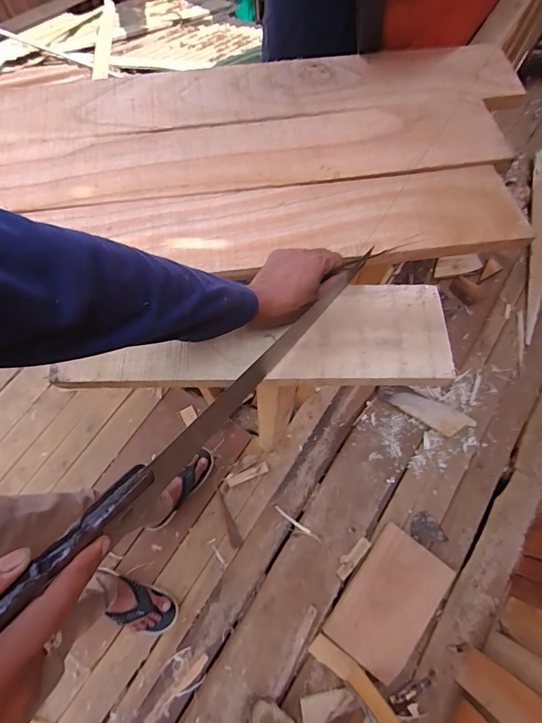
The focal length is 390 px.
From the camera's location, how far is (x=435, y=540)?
3.549 feet

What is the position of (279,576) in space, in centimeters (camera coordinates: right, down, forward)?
(2.5, 59.2, 106.5)

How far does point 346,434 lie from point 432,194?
81.0cm

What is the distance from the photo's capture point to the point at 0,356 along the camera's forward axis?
248 millimetres

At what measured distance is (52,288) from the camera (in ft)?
0.764

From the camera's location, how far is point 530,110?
1.664 metres

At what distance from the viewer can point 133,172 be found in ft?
1.728

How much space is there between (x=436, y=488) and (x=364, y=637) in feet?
1.436

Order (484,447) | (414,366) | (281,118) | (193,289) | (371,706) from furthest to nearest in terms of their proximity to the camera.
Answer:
(484,447)
(371,706)
(281,118)
(414,366)
(193,289)

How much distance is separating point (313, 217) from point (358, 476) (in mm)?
858

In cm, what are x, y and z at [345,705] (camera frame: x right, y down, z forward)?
(18.1, 83.4, 93.9)

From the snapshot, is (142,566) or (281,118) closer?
(281,118)

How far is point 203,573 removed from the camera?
1051mm

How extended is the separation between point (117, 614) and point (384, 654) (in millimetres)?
677

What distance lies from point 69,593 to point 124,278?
0.199 m

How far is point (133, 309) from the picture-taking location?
0.946 feet

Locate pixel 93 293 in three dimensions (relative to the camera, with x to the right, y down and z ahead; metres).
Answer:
(-0.117, -0.045, 0.256)

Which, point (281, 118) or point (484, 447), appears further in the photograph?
point (484, 447)

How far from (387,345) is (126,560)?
980 mm

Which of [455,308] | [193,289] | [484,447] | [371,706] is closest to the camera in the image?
[193,289]

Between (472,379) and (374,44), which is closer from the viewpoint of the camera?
(374,44)

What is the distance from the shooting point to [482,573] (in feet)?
3.514

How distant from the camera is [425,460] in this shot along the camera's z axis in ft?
3.810
